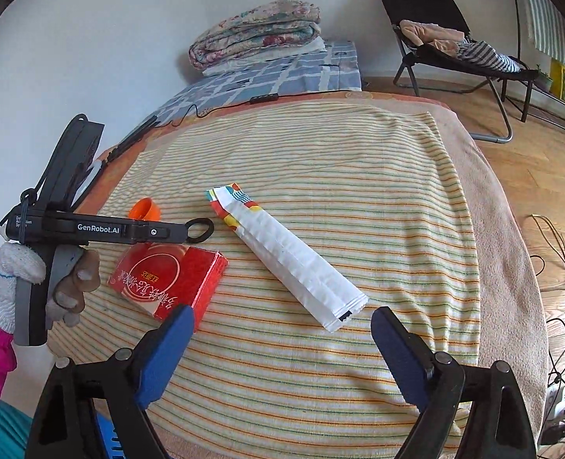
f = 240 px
The surface at (372,371) has a depth from the camera of fourteen centimetres.
The straight-line distance between the surface at (195,387) and the surface at (401,352) is sixteen centimetres.
In this image, the depth of the surface at (436,95) is roughly one hundred six centimetres.
Measured from the camera, the surface at (464,362) is twelve centimetres away.
